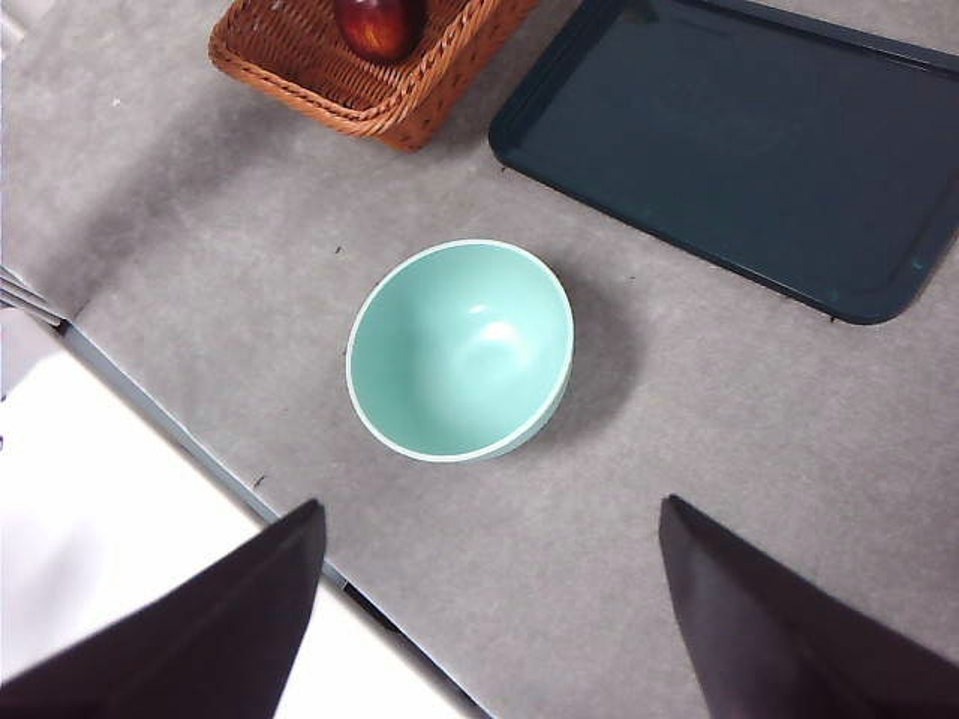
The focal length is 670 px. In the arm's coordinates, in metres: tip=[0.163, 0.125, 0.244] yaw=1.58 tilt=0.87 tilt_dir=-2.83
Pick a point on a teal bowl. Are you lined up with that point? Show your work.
Teal bowl: pixel (460, 340)
Spot straight below the gripper: (649, 623)
Gap right in the image ≈ -0.090 m
Gap up in the image ≈ 0.150 m
Image right, in the arm's axes = (cos(yaw), sin(yaw)) = (cos(1.58), sin(1.58)) = (-0.009, 1.000)
Image up, in the arm's axes = (-sin(yaw), cos(yaw)) = (-1.000, -0.009)
Move = gap right × image right + gap up × image up = -0.090 × (-0.009, 1.000) + 0.150 × (-1.000, -0.009) = (-0.149, -0.091) m
Goal = tip + move = (0.163, 0.125) + (-0.149, -0.091) = (0.014, 0.034) m
Length of the move = √((-0.149)² + (-0.091)²) = 0.175 m
Lined up (within 0.02 m)? 0.175 ≥ 0.02, so no
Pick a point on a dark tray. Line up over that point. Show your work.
Dark tray: pixel (781, 143)
Spot straight below the gripper: (649, 623)
Gap right in the image ≈ 0.097 m
Gap up in the image ≈ 0.250 m
Image right, in the arm's axes = (cos(yaw), sin(yaw)) = (cos(1.58), sin(1.58)) = (-0.009, 1.000)
Image up, in the arm's axes = (-sin(yaw), cos(yaw)) = (-1.000, -0.009)
Move = gap right × image right + gap up × image up = 0.097 × (-0.009, 1.000) + 0.250 × (-1.000, -0.009) = (-0.251, 0.095) m
Goal = tip + move = (0.163, 0.125) + (-0.251, 0.095) = (-0.088, 0.220) m
Length of the move = √((-0.251)² + 0.095²) = 0.268 m
Lined up already (within 0.02 m)? 0.268 ≥ 0.02, so no
